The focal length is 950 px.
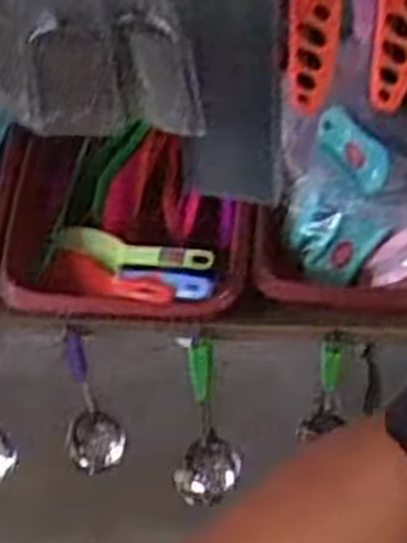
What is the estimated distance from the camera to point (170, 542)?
1.48 metres

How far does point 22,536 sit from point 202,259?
70.4 centimetres

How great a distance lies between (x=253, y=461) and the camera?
1.54m

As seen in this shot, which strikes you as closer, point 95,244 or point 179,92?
point 179,92

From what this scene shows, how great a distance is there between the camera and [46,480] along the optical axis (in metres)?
1.42

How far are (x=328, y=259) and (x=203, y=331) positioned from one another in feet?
0.50

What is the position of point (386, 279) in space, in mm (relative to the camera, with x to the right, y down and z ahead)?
(174, 8, 905)

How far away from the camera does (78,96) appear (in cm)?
70.4

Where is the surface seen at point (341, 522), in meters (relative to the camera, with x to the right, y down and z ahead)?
(0.056, 0.101, 0.380)

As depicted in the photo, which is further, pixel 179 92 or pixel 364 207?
pixel 364 207

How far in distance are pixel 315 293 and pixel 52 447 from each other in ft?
2.09

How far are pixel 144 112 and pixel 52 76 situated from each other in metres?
0.07

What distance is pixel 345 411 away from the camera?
161.8cm

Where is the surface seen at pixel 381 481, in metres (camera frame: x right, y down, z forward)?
(0.074, 0.087, 0.390)

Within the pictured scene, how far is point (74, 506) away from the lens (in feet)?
4.73

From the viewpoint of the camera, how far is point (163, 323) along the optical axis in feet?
3.14

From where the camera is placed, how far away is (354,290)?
0.92m

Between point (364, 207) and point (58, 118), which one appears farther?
point (364, 207)

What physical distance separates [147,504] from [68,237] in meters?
0.62

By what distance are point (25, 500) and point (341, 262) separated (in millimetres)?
738

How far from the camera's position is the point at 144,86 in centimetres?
69.7
